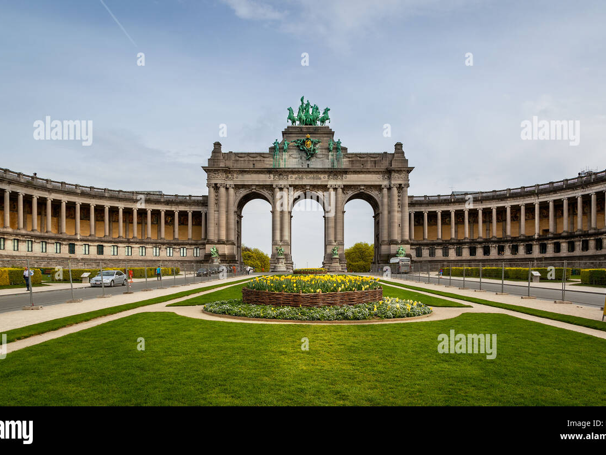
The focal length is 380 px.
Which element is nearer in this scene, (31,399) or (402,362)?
(31,399)

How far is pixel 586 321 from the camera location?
49.8 ft

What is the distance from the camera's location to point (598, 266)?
35022mm

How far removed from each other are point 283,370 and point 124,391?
3141 millimetres

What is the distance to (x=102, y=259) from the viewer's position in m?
76.8

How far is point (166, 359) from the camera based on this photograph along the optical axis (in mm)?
9360

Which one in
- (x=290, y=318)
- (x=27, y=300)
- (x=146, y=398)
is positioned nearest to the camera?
(x=146, y=398)

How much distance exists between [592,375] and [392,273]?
64572mm

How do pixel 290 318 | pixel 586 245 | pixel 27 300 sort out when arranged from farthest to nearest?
pixel 586 245
pixel 27 300
pixel 290 318

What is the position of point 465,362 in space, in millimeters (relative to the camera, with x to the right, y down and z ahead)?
(3865, 3208, 9042)

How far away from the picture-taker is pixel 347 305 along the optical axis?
17.7 meters

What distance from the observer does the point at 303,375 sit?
26.2 feet

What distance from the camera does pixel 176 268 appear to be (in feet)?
211

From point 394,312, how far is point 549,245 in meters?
74.4

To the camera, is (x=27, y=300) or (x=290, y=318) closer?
(x=290, y=318)

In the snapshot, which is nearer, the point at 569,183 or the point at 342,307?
the point at 342,307

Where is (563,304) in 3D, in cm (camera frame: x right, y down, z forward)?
(1511, 445, 2200)

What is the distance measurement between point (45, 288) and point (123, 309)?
2260cm

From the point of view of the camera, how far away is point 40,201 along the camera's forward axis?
76.6 metres

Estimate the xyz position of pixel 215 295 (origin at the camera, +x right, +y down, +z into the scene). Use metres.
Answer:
(-6.28, 4.86, 27.28)

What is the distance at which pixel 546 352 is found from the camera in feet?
32.9

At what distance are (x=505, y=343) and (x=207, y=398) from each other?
29.0ft
